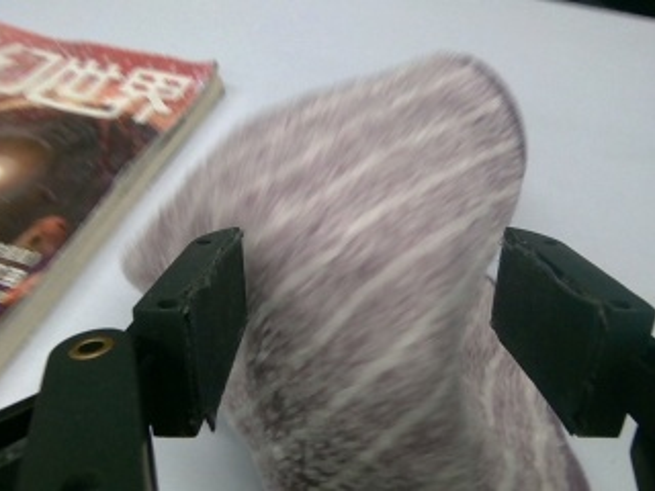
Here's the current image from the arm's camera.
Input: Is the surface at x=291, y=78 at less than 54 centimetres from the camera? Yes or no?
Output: yes
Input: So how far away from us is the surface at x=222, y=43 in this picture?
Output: 28.3 centimetres
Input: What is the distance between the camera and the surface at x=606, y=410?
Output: 6.6 centimetres
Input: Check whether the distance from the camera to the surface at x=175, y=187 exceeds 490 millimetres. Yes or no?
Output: no
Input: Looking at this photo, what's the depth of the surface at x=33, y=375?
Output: 15.6 centimetres
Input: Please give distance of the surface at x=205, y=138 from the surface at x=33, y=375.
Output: 13.2 centimetres
